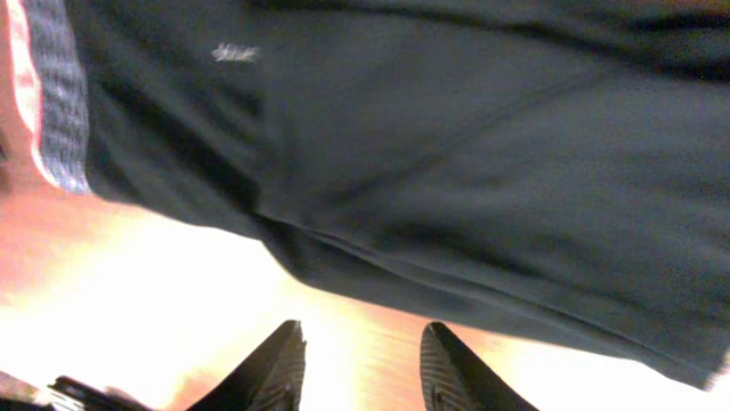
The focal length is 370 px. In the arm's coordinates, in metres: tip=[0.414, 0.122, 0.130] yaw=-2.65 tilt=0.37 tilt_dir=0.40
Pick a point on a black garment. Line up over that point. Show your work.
Black garment: pixel (462, 152)
Where the gripper would land: (451, 177)
Gap right in the image ≈ 0.005 m
Gap up in the image ≈ 0.016 m
Image right, in the arm's axes = (cos(yaw), sin(yaw)) = (cos(-2.65), sin(-2.65)) = (-0.882, -0.472)
Image up, in the arm's axes = (-sin(yaw), cos(yaw)) = (0.472, -0.882)
Move = gap right * image right + gap up * image up = 0.005 * (-0.882, -0.472) + 0.016 * (0.472, -0.882) = (0.003, -0.016) m
New position = tip + move = (0.414, 0.122) + (0.003, -0.016) = (0.417, 0.106) m
Distance to move = sqrt(0.003^2 + (-0.016)^2) = 0.016 m
Lined up to begin with (within 0.02 m)? 0.016 < 0.02, so yes
